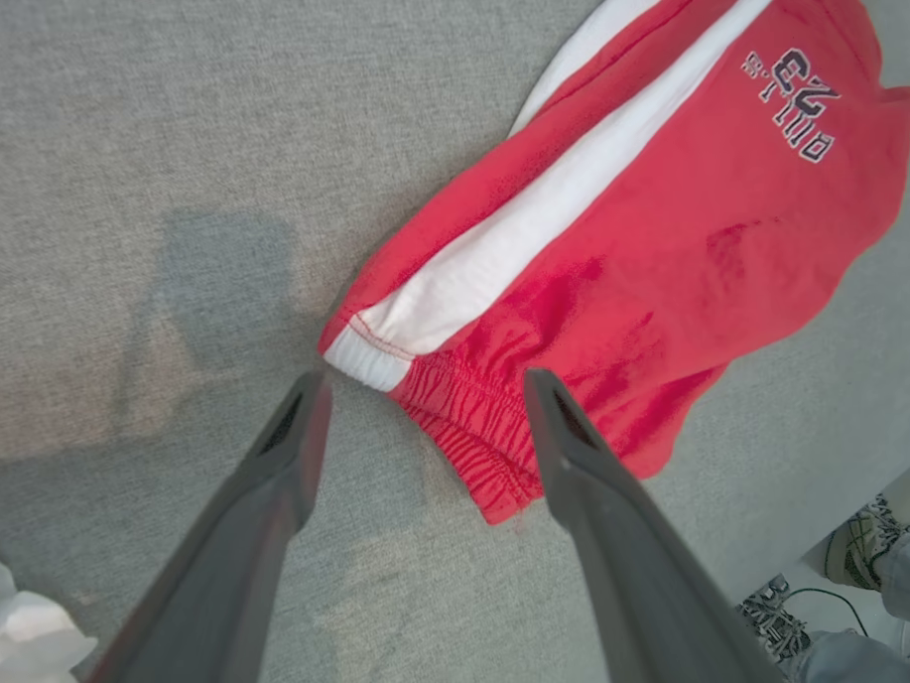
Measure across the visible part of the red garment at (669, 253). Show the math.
Real span ≈ 15.1 cm
Edges: (520, 110), (766, 345)
Apparent span = √((766 - 520)² + (345 - 110)²) = 340 px
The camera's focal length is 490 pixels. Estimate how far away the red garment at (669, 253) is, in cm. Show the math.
Depth = focal length · real span / apparent span = 490 · 15.1 / 340 = 21.8 cm
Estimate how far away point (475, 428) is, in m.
0.162
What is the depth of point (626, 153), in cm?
17.1
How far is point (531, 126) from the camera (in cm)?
18.0
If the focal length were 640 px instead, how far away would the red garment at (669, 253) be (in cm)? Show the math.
Depth = focal length · real span / apparent span = 640 · 15.1 / 340 = 28.4 cm
